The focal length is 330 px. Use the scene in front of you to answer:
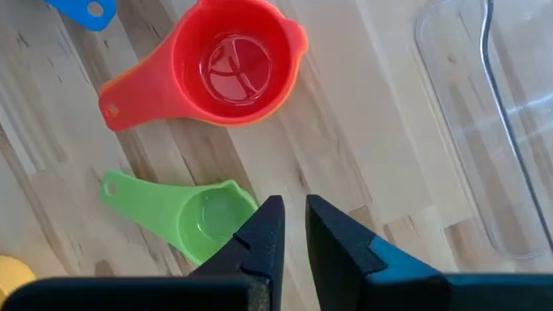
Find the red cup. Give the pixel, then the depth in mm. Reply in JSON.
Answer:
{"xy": [235, 72], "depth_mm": 252}

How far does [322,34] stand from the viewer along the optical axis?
259 millimetres

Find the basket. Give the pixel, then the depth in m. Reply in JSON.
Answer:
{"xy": [500, 122], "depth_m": 0.268}

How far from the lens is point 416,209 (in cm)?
27.7

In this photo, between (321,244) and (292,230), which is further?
(292,230)

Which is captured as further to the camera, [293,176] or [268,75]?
[293,176]

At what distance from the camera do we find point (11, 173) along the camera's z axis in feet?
0.89

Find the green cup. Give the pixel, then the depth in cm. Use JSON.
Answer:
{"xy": [191, 217], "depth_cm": 25.5}

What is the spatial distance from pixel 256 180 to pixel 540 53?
0.816ft

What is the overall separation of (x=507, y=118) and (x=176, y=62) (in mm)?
262

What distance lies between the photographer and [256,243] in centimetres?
7.0

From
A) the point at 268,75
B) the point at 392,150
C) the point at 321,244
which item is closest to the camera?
the point at 321,244

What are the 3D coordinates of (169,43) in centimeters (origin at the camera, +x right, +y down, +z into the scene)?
(-6.9, -7.2, 20.5)

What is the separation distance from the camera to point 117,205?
0.823 feet

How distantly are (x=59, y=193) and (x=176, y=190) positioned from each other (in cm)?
11.9

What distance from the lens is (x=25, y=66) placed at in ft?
0.86

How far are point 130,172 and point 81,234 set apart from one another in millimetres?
73

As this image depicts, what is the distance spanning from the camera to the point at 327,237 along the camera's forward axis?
0.08 m

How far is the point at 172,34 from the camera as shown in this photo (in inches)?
8.06

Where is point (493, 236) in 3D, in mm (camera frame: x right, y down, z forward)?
(185, 69, 280)
